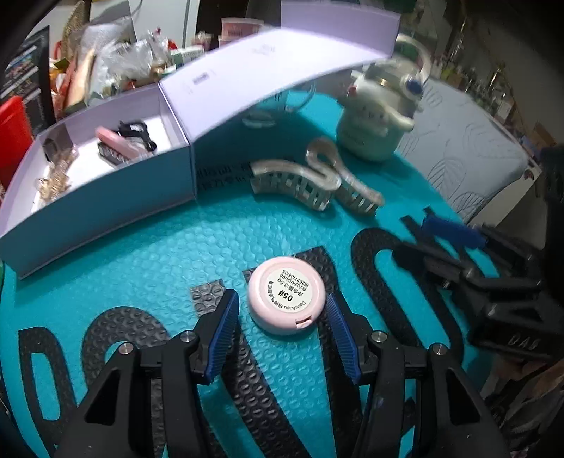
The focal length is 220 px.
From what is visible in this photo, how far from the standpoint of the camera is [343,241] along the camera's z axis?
18.6cm

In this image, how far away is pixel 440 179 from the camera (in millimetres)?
362

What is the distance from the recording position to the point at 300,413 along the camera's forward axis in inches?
3.96

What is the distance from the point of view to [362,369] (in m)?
0.062

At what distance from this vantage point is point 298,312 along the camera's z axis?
0.120 metres

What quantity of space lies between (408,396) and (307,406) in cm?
8.4

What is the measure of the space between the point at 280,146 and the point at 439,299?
0.257 metres

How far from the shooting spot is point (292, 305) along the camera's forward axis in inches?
4.79

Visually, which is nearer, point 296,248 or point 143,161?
point 143,161

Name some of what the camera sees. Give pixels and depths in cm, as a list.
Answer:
- teal mat [148,261]: 14.0 cm
- cream character bottle [377,120]: 21.3 cm
- open lilac box [106,197]: 12.1 cm
- black clip [136,129]: 22.1 cm
- pink clip [120,146]: 16.8 cm
- pink compact [286,299]: 12.3 cm

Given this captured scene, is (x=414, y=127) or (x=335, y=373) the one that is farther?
(x=414, y=127)

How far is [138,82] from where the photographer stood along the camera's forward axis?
31.2 cm

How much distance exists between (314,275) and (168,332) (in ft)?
0.337

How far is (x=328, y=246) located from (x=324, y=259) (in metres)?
0.013

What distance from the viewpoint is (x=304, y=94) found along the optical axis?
42.8cm

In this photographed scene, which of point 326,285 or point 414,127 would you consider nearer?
point 326,285

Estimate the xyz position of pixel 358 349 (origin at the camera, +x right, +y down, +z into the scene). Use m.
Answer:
(0.030, 0.042, 0.071)

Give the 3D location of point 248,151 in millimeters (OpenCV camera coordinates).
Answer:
(-38, -103, 240)
